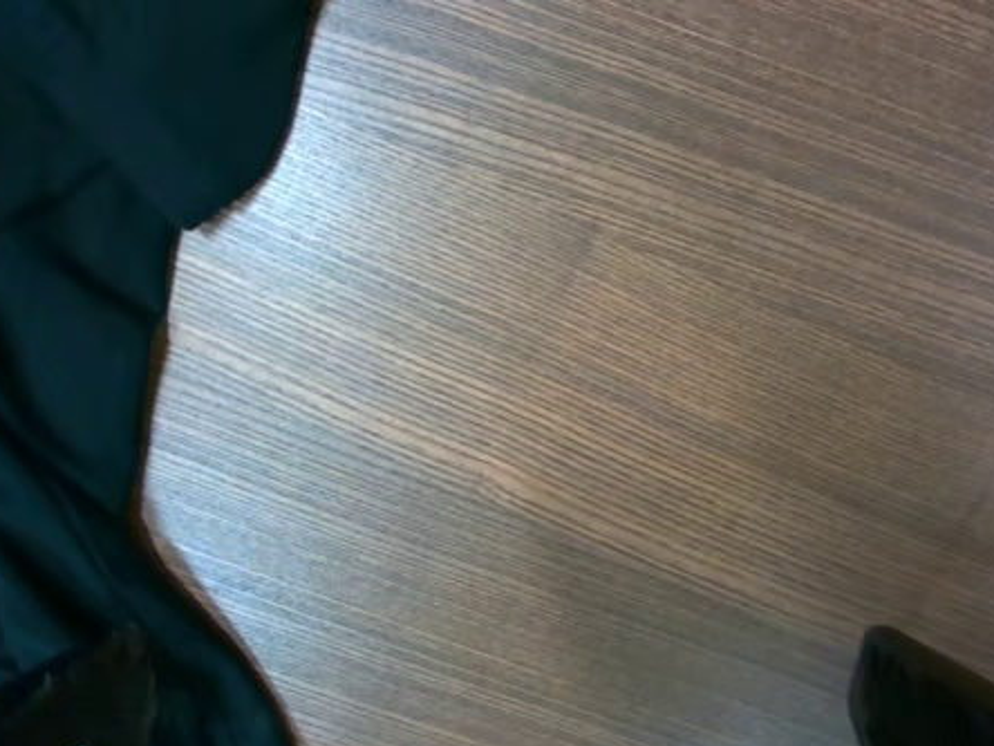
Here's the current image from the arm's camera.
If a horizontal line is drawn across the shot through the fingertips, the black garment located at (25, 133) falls above it.
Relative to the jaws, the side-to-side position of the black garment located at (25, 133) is 6.2 inches left.
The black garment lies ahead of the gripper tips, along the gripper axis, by 7.0 inches.
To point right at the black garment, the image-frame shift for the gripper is up.
